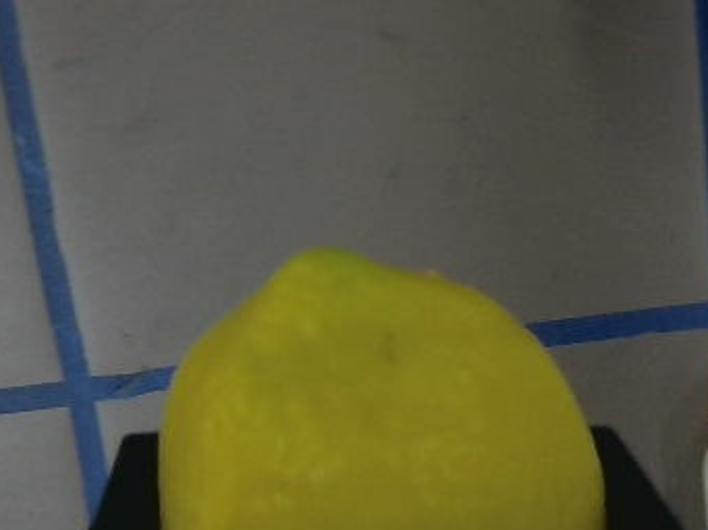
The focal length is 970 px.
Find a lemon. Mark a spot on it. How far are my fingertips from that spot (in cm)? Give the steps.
Where the fingertips would meet: pixel (365, 476), depth: about 16.0 cm
Lemon: pixel (380, 462), depth: about 11.9 cm
Ahead = object depth - fingertip depth = 11.9 - 16.0 = -4.1 cm
Right of the fingertips: about -0.1 cm
Down from the fingertips: about -1.6 cm
Straight-line distance = sqrt(ahead^2 + right^2 + down^2) = sqrt((-4.1)^2 + (-0.1)^2 + (-1.6)^2) = 4.4 cm
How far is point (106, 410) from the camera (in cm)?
35.7
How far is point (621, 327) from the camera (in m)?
0.349
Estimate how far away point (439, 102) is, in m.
0.333
